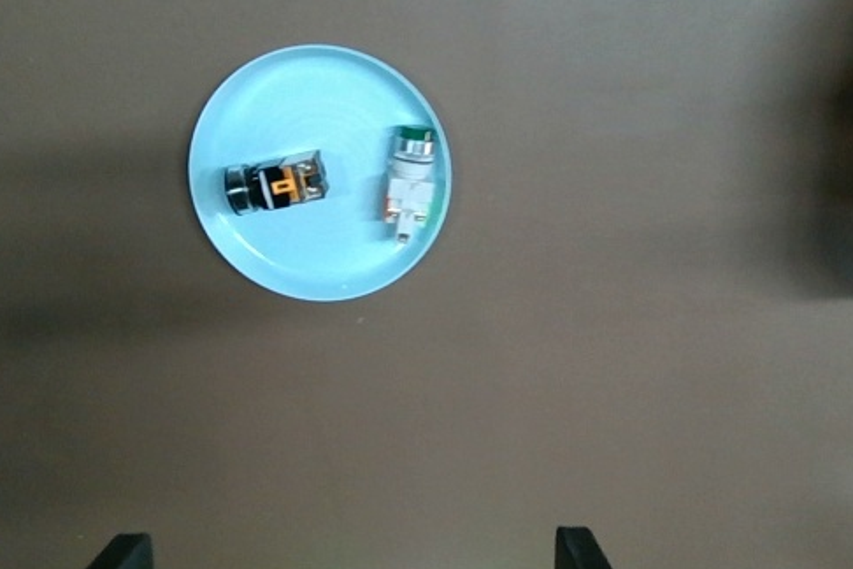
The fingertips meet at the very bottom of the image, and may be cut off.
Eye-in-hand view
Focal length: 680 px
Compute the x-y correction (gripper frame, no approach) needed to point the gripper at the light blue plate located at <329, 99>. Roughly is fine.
Move 4 cm to the left and 17 cm up.
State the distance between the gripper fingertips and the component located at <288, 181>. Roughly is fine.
About 34 cm from the component located at <288, 181>.
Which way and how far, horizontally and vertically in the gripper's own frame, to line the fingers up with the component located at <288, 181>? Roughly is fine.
The sideways and vertical offset from the gripper's axis to the component located at <288, 181> is 7 cm to the left and 11 cm up.
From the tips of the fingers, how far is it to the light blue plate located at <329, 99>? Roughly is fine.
The light blue plate is 37 cm away.
